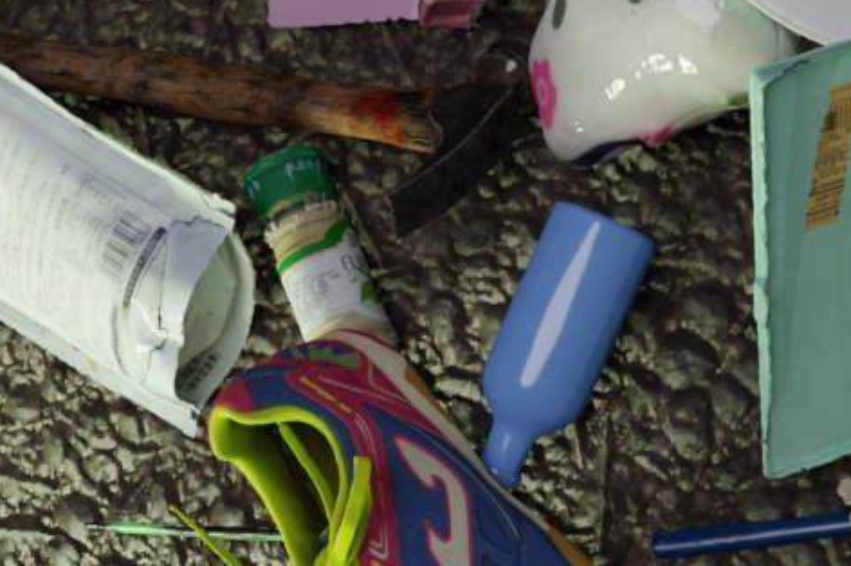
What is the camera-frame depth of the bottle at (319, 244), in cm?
75.3
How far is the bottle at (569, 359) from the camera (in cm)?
71.0
